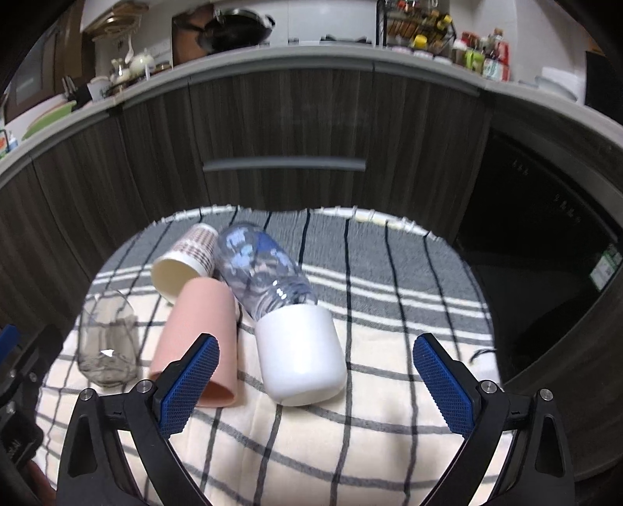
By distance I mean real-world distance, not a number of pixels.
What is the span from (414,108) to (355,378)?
2.446 ft

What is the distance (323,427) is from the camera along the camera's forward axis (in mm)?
168

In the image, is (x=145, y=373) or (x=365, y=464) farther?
(x=145, y=373)

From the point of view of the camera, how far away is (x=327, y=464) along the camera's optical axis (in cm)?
14.3

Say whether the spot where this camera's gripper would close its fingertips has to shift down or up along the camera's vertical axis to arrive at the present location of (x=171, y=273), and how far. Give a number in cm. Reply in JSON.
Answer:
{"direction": "up", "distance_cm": 3.0}

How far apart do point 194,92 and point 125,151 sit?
42.8 cm

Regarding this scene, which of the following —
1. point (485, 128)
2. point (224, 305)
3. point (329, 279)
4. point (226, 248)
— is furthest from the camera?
point (485, 128)

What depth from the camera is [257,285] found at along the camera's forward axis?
202 millimetres

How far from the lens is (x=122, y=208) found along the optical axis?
2.471 feet

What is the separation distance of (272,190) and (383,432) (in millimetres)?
814

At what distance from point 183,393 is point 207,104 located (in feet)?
2.77

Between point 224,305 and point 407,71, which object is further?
point 407,71

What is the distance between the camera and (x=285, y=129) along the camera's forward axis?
67.0 centimetres

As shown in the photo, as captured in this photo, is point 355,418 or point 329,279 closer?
point 355,418

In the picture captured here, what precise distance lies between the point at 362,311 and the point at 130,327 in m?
0.27

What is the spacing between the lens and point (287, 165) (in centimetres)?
75.4

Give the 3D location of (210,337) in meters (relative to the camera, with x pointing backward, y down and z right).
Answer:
(-0.102, 0.033, -0.050)

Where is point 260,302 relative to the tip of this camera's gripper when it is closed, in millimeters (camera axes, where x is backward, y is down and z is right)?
(-69, -7, -48)

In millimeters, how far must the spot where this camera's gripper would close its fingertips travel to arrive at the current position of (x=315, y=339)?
38

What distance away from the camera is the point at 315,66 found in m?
0.51

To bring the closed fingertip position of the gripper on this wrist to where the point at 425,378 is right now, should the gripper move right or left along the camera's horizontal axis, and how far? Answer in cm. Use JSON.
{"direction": "right", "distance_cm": 4.8}

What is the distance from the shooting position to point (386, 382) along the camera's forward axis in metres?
0.20

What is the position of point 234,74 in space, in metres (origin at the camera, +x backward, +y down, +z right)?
(-0.528, -0.591, -0.246)

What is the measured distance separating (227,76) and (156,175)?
506 millimetres

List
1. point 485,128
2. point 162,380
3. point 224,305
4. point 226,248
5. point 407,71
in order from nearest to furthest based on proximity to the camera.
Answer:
point 162,380
point 224,305
point 226,248
point 407,71
point 485,128

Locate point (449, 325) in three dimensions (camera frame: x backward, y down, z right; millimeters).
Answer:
(-235, 65, 150)

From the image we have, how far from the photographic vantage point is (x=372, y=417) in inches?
6.78
